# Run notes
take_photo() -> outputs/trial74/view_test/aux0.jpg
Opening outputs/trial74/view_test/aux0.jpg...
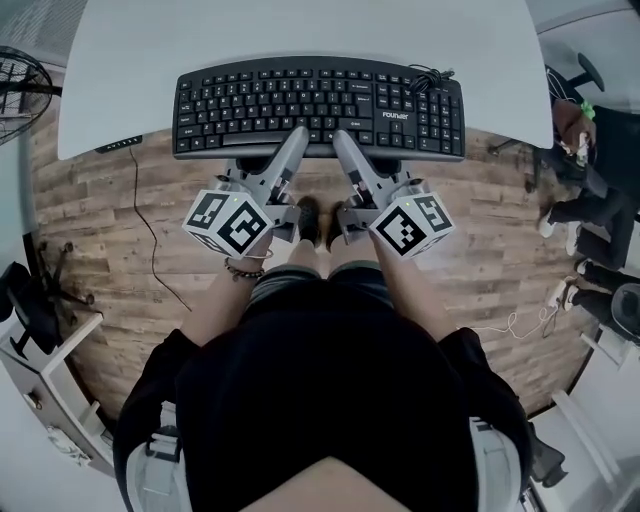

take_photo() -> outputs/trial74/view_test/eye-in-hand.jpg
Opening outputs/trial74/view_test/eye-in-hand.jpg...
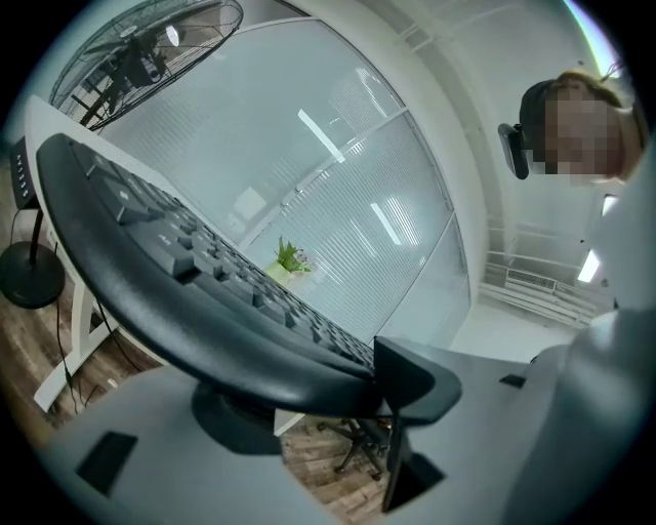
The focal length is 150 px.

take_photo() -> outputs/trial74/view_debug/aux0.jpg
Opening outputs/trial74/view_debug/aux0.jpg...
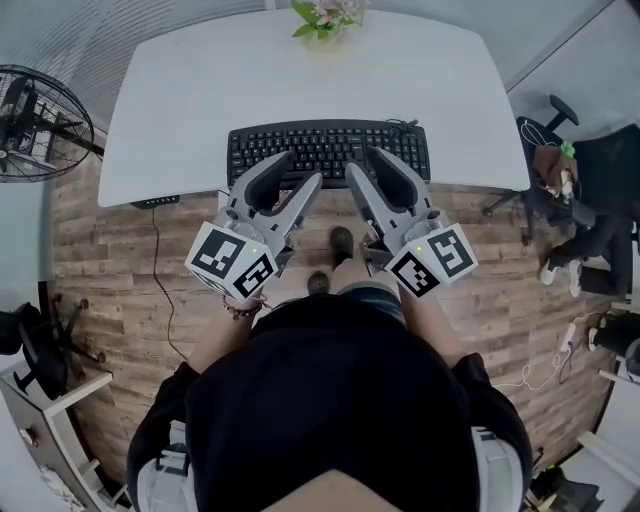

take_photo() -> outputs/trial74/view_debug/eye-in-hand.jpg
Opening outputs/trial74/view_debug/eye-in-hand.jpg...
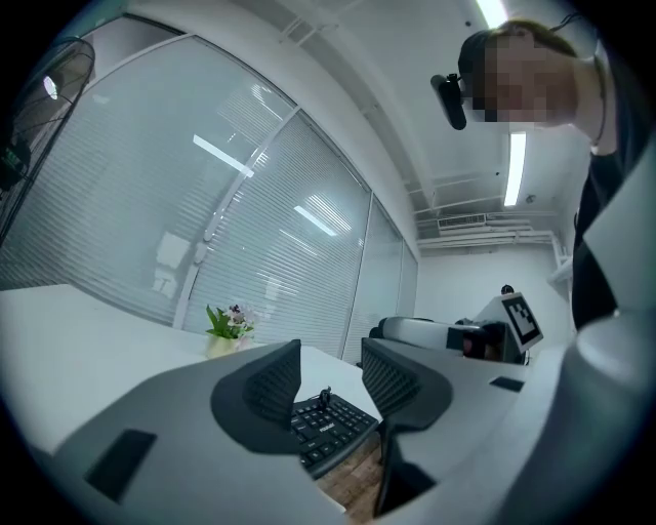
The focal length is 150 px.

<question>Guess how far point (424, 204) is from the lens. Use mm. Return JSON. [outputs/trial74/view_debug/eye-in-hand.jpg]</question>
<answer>{"answer_mm": 2720}</answer>
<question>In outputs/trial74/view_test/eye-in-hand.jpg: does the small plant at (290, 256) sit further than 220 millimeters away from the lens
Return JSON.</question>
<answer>{"answer": true}</answer>
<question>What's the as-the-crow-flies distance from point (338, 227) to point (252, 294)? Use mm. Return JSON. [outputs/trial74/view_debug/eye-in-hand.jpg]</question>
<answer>{"answer_mm": 750}</answer>
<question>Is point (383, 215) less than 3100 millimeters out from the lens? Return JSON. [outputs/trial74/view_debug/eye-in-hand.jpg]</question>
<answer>{"answer": true}</answer>
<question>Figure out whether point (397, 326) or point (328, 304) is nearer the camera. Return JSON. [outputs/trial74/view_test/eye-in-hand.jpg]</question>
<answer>{"answer": "point (328, 304)"}</answer>
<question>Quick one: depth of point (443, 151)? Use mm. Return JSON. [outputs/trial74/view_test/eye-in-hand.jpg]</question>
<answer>{"answer_mm": 1049}</answer>
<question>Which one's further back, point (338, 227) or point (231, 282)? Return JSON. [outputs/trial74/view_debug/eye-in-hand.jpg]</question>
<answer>{"answer": "point (338, 227)"}</answer>
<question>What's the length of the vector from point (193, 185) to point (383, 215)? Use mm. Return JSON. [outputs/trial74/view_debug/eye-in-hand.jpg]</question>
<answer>{"answer_mm": 1770}</answer>
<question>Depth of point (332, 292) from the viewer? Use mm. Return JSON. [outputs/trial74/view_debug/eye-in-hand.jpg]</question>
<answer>{"answer_mm": 1056}</answer>
